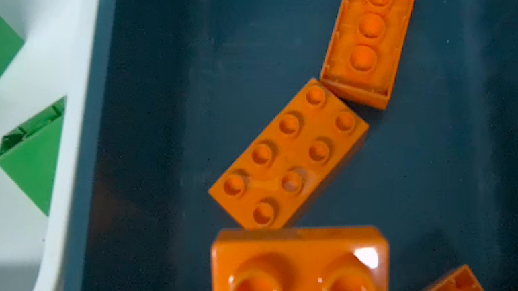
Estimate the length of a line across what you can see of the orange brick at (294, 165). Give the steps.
Physical size ≈ 3.3 cm
Endpoints: (260, 134), (320, 189)
Apparent size = √((320 − 260)² + (189 − 134)²) = 81 px
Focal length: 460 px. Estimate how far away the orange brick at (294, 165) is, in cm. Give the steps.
Depth = focal length × physical size / apparent size = 460 × 3.3 / 81 = 18.7 cm
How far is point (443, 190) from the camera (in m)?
0.200
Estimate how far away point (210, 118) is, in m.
0.207
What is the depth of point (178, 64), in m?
0.204
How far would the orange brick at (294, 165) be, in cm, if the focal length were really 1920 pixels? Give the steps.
Depth = focal length × physical size / apparent size = 1920 × 3.3 / 81 = 78.2 cm
